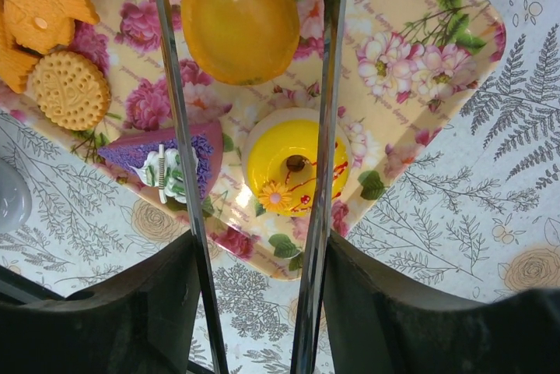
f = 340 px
I need to center on the orange pastry at x=37, y=19. Shift left or right?

Left, no doubt.

how far in front of the tool tip is the orange pastry at x=37, y=19, along the approach

11.1 cm.

